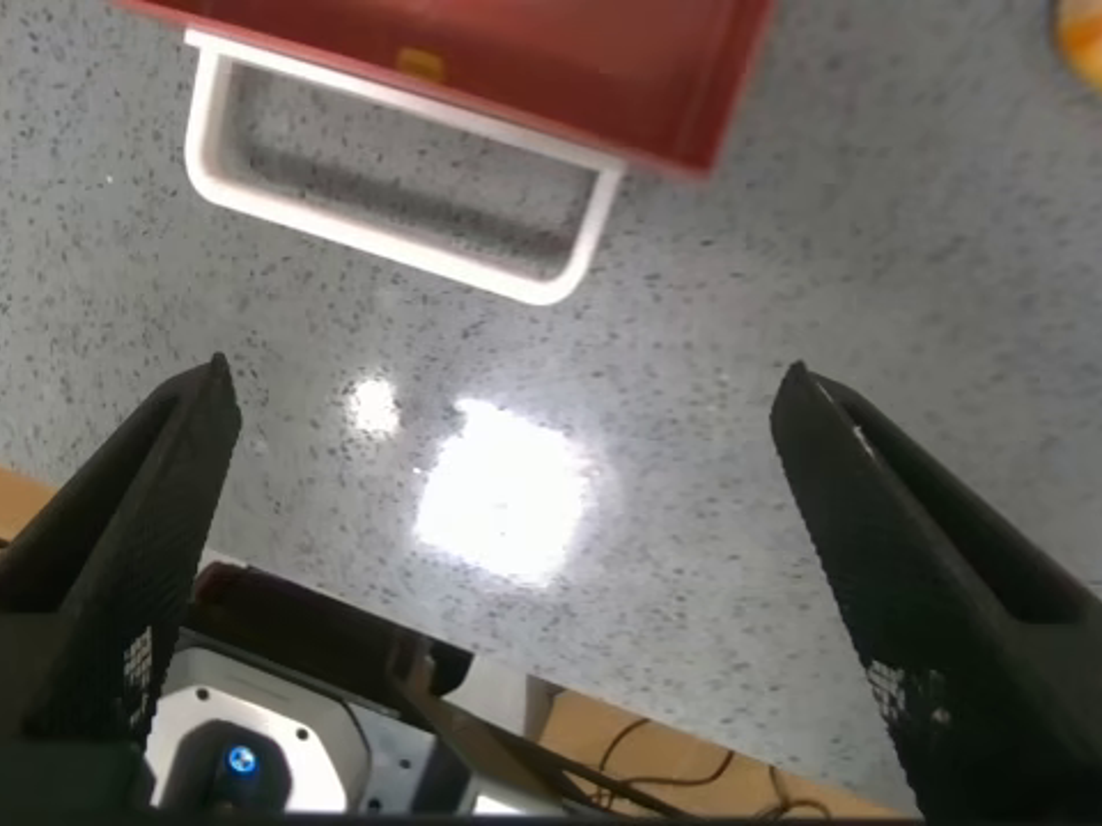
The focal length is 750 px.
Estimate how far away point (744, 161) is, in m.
0.275
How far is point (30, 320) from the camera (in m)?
0.335
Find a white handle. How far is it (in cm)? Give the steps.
Pixel: (230, 193)
Opposite edges: (191, 109), (598, 238)
Size in the image = √((598 - 191)² + (238 - 109)²) = 427 px
True size ≈ 14.8 cm
Depth = focal length × true size / size in the image = 750 × 14.8 / 427 = 26.0 cm
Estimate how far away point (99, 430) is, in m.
0.345
